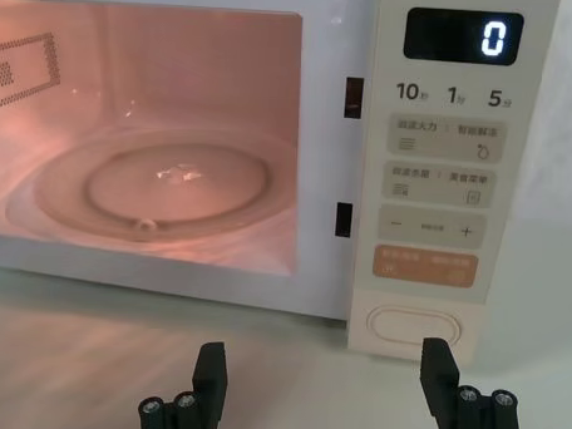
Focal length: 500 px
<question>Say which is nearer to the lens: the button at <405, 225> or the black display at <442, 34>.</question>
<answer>The black display sits closer.</answer>
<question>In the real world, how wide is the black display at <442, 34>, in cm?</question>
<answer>Somewhere near 2.6 centimeters.</answer>
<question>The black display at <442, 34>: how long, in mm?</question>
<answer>Around 58 millimeters long.</answer>
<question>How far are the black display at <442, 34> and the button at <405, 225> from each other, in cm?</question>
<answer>approx 11.7 centimeters</answer>
